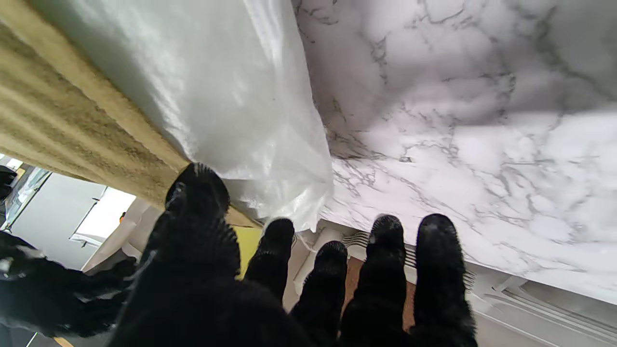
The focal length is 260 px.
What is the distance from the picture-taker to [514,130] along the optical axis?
0.507ft

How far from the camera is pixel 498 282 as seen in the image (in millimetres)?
412

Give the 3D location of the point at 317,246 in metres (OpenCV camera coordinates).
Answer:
(0.033, 0.140, 0.595)

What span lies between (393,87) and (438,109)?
1.25 inches

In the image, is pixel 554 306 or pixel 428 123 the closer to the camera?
pixel 428 123

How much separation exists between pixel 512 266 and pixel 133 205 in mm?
1075

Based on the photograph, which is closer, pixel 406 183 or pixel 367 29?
pixel 367 29

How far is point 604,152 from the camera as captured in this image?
0.460 ft

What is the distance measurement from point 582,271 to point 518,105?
0.259m

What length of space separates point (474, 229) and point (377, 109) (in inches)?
8.12

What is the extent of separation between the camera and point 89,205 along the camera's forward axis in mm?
3032

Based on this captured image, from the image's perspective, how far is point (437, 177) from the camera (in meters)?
0.236

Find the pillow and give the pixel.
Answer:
(231,96)

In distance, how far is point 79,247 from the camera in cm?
311.2

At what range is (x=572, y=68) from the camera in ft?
0.367

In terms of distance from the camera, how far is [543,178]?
17.9 centimetres

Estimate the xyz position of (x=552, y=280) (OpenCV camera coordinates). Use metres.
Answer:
(0.312, 0.120, 0.323)

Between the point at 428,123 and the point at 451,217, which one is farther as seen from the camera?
the point at 451,217
